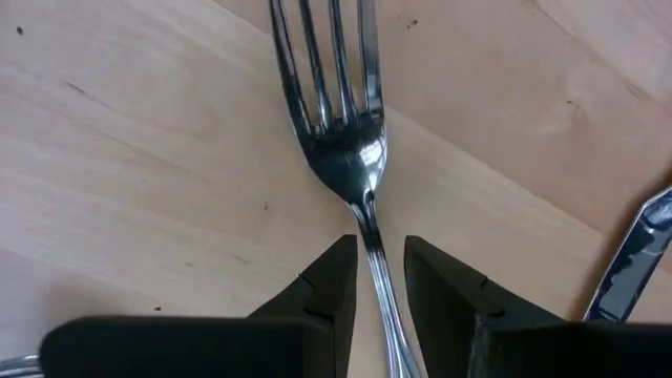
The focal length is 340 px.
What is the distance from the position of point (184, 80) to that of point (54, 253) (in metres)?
0.070

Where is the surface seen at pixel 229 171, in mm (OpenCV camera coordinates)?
(-34, -6, 105)

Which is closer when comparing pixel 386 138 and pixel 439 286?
pixel 439 286

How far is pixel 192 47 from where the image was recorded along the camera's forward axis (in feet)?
0.306

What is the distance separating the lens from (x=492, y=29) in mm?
103

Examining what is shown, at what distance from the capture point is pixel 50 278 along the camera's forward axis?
0.356 feet

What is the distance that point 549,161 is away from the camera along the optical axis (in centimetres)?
12.0

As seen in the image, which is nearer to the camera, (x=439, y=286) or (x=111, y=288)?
(x=439, y=286)

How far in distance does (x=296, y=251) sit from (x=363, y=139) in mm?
45

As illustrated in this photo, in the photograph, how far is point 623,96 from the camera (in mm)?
116

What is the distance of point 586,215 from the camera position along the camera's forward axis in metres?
0.130

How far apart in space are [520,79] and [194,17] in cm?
10.0

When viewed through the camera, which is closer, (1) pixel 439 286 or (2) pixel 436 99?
(1) pixel 439 286

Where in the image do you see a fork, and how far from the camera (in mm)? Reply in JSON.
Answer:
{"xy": [341, 125], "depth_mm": 103}

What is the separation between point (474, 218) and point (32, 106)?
0.462 feet

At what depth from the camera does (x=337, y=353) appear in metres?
0.062

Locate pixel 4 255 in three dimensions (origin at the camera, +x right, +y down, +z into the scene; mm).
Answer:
(-103, 20, 104)

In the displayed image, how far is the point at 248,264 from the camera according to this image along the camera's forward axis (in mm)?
116
